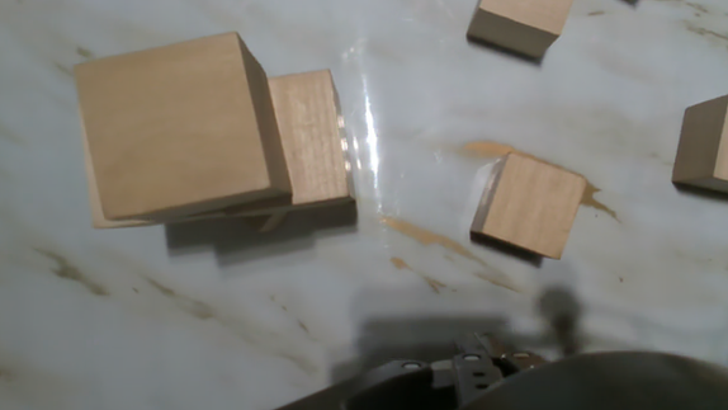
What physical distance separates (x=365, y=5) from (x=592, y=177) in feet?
0.620

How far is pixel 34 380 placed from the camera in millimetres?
382

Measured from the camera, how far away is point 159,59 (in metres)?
0.209

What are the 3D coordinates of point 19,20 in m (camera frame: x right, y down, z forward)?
(-0.228, -0.122, 0.388)

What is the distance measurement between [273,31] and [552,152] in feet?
0.664

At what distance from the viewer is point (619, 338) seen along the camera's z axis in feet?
1.232

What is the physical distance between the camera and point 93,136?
210mm

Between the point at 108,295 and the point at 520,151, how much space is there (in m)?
0.289

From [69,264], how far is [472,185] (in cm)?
27.2

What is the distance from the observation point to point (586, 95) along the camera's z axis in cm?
38.0

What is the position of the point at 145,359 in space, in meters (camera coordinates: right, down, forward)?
(-0.144, 0.102, 0.381)

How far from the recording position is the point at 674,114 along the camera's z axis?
0.378 m

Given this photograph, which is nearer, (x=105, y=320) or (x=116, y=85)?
(x=116, y=85)

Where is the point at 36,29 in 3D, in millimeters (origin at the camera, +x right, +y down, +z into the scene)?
(-217, -116, 388)

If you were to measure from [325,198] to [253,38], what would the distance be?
170 mm

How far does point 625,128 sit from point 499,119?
0.275 feet

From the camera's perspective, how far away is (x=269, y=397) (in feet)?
1.246

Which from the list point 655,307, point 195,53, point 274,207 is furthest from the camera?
point 655,307

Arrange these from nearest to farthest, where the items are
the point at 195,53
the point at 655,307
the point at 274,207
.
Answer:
the point at 195,53
the point at 274,207
the point at 655,307

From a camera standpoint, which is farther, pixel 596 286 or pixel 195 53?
pixel 596 286

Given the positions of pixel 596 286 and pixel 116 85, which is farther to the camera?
pixel 596 286

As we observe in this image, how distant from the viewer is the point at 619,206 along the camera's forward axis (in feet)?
1.239

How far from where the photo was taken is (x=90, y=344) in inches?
15.04
